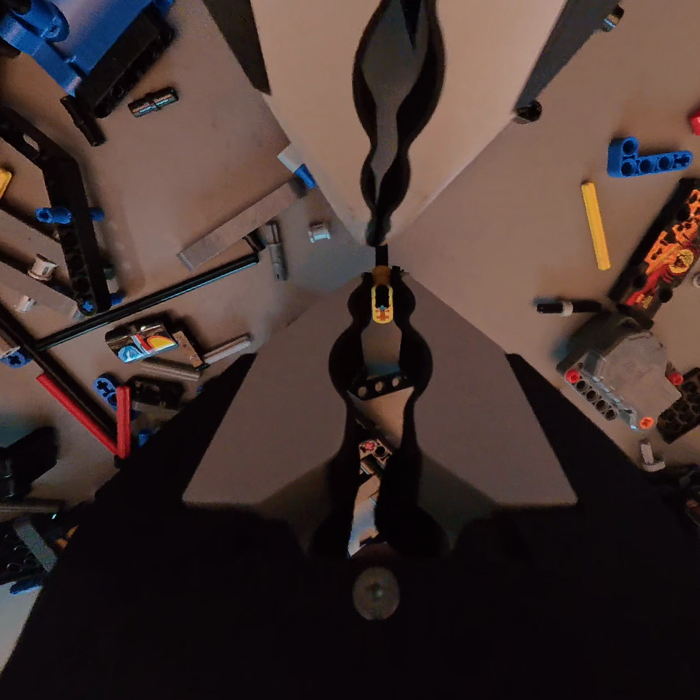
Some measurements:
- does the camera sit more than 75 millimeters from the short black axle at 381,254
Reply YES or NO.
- YES.
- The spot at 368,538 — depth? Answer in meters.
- 0.226 meters.
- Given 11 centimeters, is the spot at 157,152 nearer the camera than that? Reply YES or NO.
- NO.
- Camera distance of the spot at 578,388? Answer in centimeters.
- 17.8 centimeters.
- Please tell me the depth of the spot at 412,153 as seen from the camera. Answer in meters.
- 0.098 meters.
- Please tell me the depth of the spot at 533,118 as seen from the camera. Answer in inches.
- 5.4 inches.
